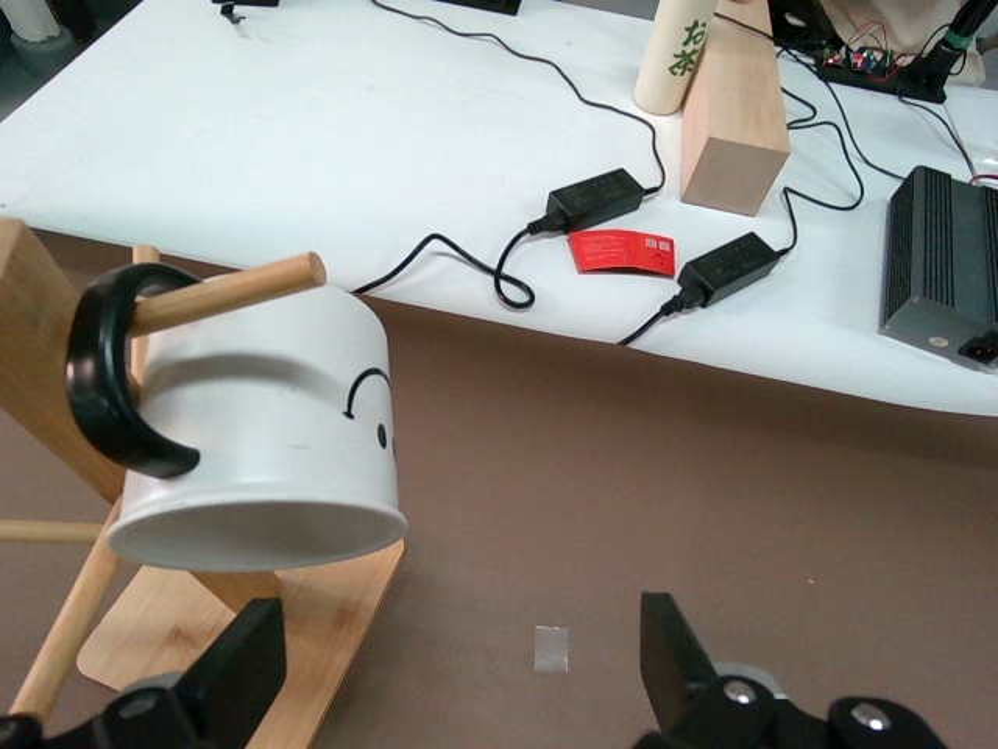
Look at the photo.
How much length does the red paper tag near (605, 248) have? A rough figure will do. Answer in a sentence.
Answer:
In the real world, the longest dimension of the red paper tag near (605, 248) is about 112 mm.
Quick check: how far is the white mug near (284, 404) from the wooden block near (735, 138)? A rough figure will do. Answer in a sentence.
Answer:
Between the white mug near (284, 404) and the wooden block near (735, 138), the distance is 637 mm.
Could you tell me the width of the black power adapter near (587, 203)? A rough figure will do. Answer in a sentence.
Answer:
The estimated width of the black power adapter near (587, 203) is 50 mm.
